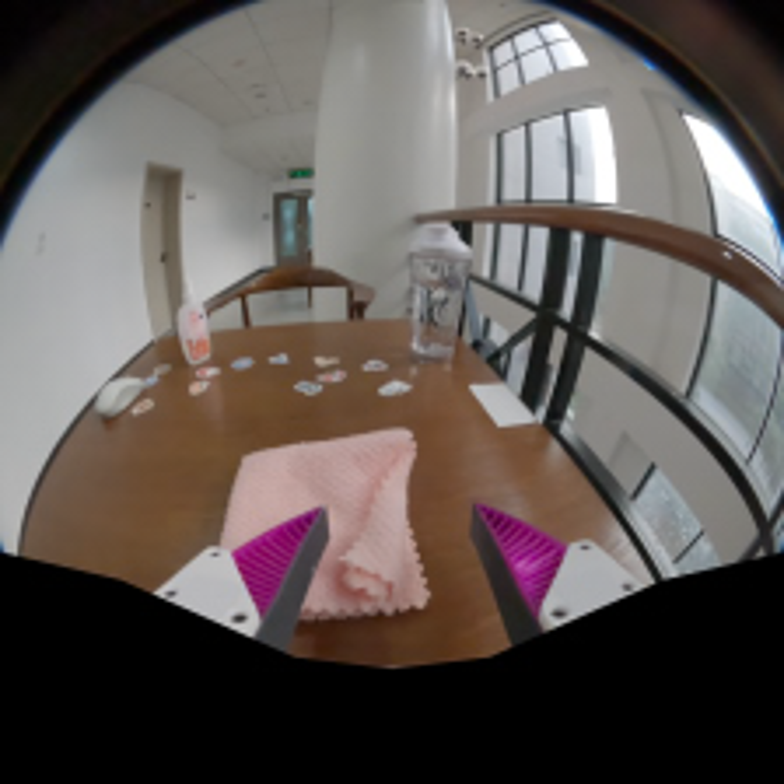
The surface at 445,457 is 0 millimetres above the work surface.
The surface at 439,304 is 96 millimetres above the work surface.
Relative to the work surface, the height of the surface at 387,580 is 41 millimetres.
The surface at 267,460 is 22 millimetres above the work surface.
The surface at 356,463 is 28 millimetres above the work surface.
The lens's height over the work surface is 201 millimetres.
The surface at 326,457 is 30 millimetres above the work surface.
